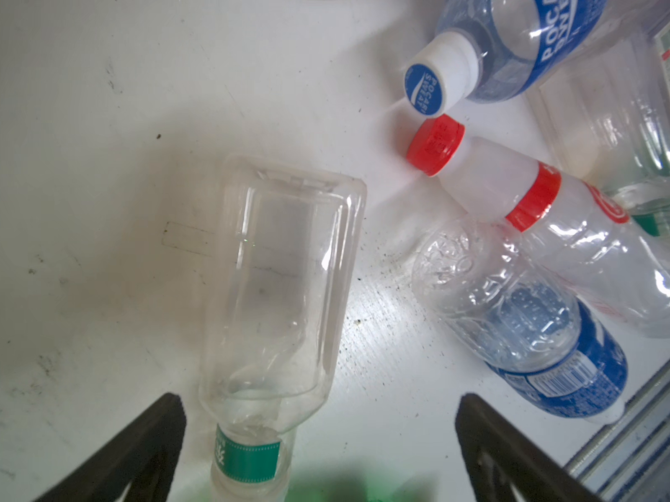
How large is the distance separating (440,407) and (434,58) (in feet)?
0.664

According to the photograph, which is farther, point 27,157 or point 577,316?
point 577,316

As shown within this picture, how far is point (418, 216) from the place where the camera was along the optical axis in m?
0.182

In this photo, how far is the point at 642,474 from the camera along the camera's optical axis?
0.278 m

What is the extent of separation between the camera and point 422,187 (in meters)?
0.180

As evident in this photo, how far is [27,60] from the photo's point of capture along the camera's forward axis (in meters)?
0.116

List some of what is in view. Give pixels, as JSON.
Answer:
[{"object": "green neck band", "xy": [248, 457]}]

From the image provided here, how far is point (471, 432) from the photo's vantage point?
89 mm

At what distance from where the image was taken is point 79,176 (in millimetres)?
126

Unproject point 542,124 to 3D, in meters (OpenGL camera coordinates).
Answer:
(0.142, 0.082, -0.201)

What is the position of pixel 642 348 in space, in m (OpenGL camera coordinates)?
(0.276, -0.082, -0.267)

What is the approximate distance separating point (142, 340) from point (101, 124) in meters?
0.101

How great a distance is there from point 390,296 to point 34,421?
19.8 centimetres

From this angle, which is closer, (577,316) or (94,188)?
(94,188)

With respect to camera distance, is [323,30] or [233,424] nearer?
[233,424]

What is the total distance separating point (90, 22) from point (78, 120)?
0.042 meters

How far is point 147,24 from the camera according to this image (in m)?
0.128

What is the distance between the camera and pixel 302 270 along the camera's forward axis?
16.3 centimetres
